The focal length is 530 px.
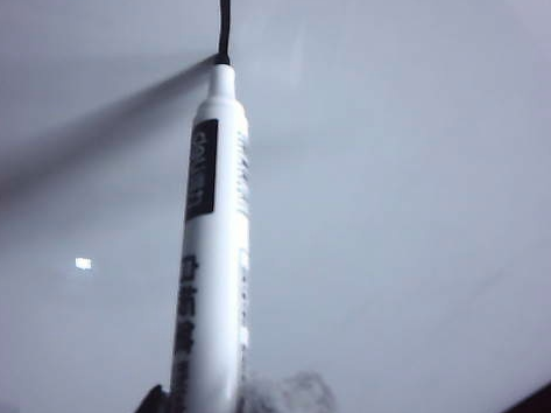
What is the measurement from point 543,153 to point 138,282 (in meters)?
0.171

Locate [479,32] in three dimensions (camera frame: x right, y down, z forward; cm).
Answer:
(5.4, -4.6, 14.2)

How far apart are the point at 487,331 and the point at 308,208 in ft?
0.403

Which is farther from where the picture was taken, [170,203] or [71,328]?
[71,328]

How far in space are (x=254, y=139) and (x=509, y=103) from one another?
7.8 cm

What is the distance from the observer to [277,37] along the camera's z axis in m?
0.142

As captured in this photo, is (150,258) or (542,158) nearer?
(542,158)

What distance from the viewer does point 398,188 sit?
18.8cm

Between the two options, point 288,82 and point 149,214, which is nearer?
point 288,82

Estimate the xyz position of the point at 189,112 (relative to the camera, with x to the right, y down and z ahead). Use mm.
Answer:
(-27, -29, 162)

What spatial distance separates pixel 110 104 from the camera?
0.160m

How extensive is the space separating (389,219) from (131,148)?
98mm

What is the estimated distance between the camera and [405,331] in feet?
0.865

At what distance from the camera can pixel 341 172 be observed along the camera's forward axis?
183 mm

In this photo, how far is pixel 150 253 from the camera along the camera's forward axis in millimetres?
223

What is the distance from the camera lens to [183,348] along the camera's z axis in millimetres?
100

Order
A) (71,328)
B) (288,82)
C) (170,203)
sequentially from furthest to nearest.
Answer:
1. (71,328)
2. (170,203)
3. (288,82)

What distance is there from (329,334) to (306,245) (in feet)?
0.243

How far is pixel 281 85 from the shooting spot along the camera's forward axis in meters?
0.155

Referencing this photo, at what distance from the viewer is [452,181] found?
0.184 meters

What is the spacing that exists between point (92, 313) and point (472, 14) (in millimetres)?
215

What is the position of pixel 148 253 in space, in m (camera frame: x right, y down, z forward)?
(-0.054, 0.020, 0.223)

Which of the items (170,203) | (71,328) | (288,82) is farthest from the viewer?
(71,328)
